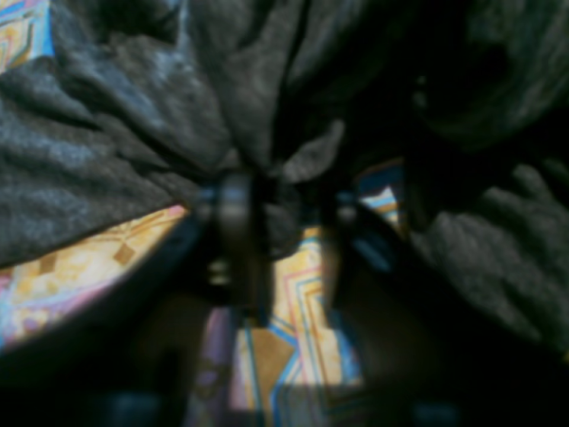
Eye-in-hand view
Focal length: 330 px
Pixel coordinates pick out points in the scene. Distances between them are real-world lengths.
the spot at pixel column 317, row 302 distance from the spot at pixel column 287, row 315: 0.5 in
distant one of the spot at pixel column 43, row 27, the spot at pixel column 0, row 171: the spot at pixel column 43, row 27
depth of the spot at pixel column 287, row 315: 5.0 in
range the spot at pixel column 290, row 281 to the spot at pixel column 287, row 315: 0.5 in
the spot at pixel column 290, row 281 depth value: 5.1 in
